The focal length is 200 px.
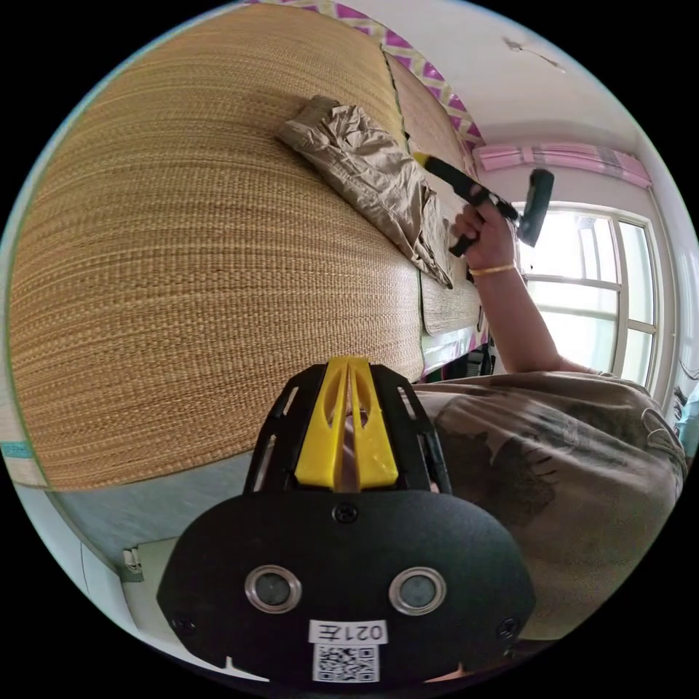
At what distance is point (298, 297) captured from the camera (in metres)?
0.338

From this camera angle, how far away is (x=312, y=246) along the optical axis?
33.8 centimetres

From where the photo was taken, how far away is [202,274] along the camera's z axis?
0.226 meters

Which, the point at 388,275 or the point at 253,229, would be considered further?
the point at 388,275

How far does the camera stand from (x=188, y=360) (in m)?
0.230

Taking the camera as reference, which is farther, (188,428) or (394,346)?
(394,346)

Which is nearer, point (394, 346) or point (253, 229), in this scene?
point (253, 229)

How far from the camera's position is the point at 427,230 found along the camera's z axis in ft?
2.083

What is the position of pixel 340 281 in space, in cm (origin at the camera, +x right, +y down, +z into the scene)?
(-2.4, -15.0, 39.5)

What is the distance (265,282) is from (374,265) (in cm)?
27.0

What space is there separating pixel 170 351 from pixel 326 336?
26.6 cm

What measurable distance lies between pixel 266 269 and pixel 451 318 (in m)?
0.836

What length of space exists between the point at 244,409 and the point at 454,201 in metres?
1.355

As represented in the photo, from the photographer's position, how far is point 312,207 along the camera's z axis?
0.318m

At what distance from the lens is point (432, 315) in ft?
2.349

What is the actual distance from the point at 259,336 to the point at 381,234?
385mm

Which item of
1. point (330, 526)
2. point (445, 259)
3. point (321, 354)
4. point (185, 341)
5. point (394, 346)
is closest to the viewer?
point (330, 526)

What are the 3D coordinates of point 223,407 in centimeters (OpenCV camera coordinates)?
(-19.5, 7.6, 27.1)

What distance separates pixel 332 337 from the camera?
402 millimetres

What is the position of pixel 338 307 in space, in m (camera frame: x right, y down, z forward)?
(-0.027, -0.098, 0.403)

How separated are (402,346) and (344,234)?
13.49 inches

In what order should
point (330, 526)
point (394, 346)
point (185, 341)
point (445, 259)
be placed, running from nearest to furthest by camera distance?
point (330, 526)
point (185, 341)
point (394, 346)
point (445, 259)

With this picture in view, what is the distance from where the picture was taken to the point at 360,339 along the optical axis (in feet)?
1.503
